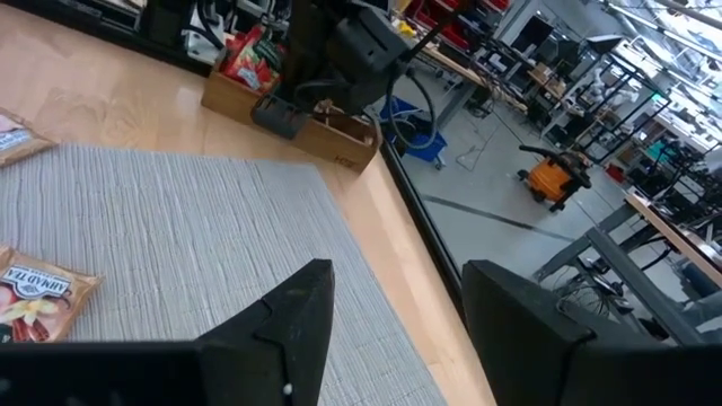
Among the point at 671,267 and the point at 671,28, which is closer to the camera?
the point at 671,267

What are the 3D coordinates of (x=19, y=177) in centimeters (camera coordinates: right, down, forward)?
(-26.4, -2.0, 27.6)

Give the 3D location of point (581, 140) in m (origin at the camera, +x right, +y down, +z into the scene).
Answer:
(2.756, -0.809, 4.596)

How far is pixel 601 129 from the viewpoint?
449.1cm

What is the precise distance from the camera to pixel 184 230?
322mm

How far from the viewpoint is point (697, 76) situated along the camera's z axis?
4.122m

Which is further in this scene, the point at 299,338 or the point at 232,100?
the point at 232,100

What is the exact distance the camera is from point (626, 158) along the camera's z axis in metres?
4.403

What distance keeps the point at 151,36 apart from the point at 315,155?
25.9 centimetres

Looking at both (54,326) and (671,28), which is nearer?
(54,326)

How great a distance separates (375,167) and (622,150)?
4.989 m

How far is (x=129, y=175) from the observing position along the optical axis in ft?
1.085

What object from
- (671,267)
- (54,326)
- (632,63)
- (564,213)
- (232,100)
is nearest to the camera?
(54,326)

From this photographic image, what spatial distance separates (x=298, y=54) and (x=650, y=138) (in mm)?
5239

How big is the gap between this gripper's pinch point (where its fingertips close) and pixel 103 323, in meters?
0.233

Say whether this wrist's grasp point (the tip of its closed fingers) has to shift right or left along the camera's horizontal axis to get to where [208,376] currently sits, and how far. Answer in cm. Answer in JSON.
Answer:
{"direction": "left", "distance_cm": 2.6}

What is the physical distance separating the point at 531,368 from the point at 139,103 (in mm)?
463

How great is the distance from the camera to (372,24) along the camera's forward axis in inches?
13.29

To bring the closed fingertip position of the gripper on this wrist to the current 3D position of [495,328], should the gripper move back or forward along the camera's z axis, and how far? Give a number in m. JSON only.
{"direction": "back", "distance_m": 0.026}

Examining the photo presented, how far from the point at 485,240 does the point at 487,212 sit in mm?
404

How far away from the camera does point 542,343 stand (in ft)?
0.218

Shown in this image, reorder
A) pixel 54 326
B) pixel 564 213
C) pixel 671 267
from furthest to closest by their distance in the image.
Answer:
pixel 564 213, pixel 671 267, pixel 54 326

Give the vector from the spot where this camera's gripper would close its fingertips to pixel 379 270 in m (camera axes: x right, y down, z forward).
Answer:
(0.007, 0.059, 0.317)

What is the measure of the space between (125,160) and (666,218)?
8.553 feet

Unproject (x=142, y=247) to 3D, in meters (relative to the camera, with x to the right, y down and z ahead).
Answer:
(-0.178, 0.035, 0.290)

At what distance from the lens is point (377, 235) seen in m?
0.472

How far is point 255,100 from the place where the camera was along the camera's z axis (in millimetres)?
460
